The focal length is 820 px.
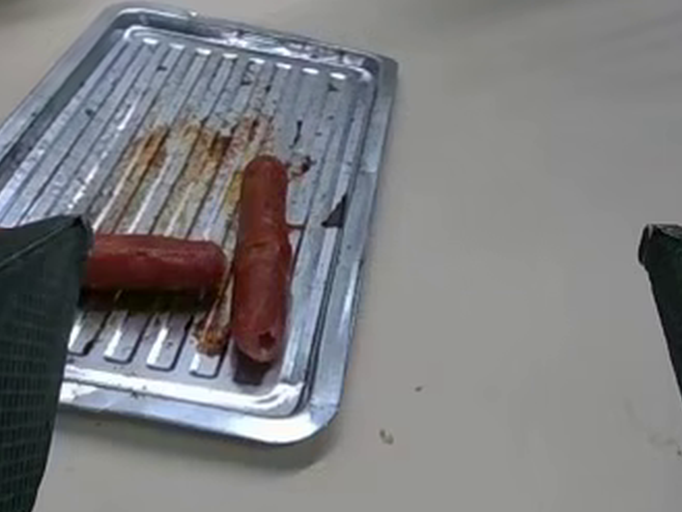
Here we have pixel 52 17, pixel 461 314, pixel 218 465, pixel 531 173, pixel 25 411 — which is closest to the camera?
pixel 25 411

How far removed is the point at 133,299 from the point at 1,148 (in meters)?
0.090

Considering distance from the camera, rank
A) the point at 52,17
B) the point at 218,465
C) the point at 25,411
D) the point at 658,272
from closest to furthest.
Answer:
the point at 25,411 < the point at 658,272 < the point at 218,465 < the point at 52,17

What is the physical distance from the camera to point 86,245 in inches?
4.04

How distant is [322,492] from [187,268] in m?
0.080

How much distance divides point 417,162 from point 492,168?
0.030m

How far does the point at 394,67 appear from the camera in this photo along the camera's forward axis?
0.374m

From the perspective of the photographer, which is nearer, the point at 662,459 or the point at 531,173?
the point at 662,459

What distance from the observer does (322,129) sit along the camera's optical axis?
0.333 metres

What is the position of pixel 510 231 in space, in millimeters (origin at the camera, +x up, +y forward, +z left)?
(9, 297, -61)

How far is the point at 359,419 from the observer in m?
0.228

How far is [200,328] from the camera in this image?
245 mm

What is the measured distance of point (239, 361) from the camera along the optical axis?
0.236m

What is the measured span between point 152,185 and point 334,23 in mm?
175

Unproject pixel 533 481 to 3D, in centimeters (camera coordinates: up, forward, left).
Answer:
(-5.9, 21.8, -5.0)

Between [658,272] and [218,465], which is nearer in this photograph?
[658,272]

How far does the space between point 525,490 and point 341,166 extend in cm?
14.3

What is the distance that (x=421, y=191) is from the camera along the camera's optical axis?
12.23 inches

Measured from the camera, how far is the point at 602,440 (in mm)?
230

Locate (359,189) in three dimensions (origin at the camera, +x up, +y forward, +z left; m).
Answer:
(0.025, 0.301, -0.006)

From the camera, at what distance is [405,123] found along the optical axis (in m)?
0.347

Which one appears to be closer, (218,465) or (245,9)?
(218,465)

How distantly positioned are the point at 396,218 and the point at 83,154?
0.393ft
